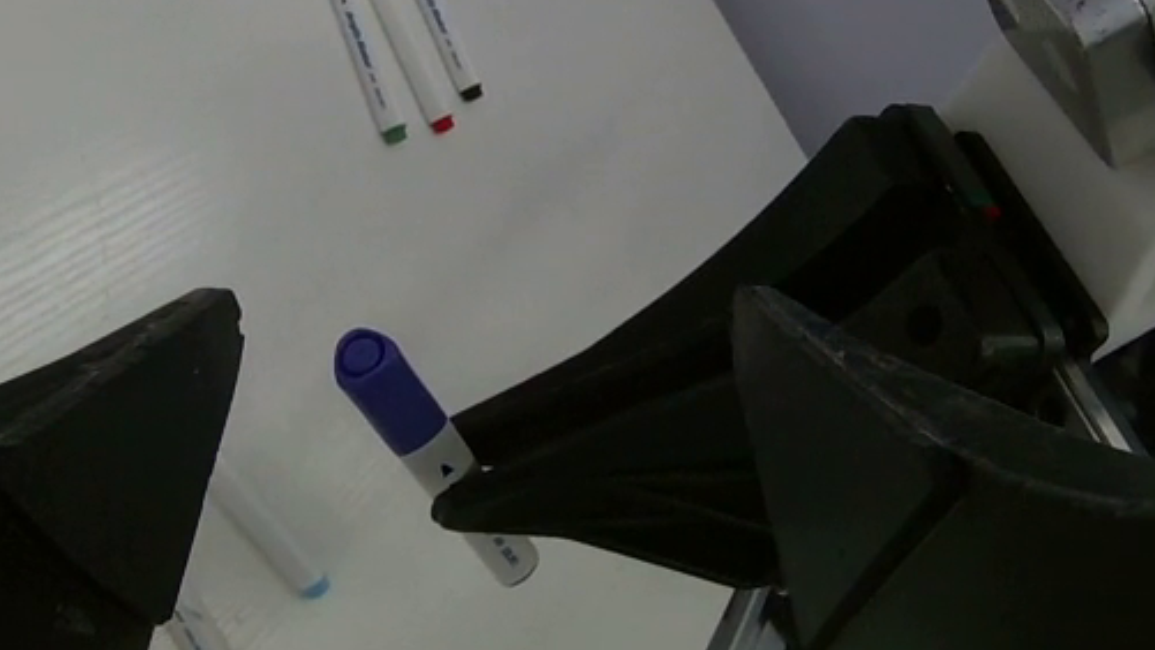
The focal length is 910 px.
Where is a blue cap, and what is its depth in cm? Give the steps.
Location: (381, 383)
Edges: (360, 409), (411, 368)
Size in the image = √((411 - 360)² + (409 - 368)²) = 65 px
Physical size ≈ 1.2 cm
Depth = focal length × physical size / size in the image = 910 × 1.2 / 65 = 16.8 cm
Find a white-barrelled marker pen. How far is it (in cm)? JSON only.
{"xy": [432, 5], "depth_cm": 51.0}
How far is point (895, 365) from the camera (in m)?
0.104
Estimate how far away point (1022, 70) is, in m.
0.162
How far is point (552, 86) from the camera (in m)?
0.566
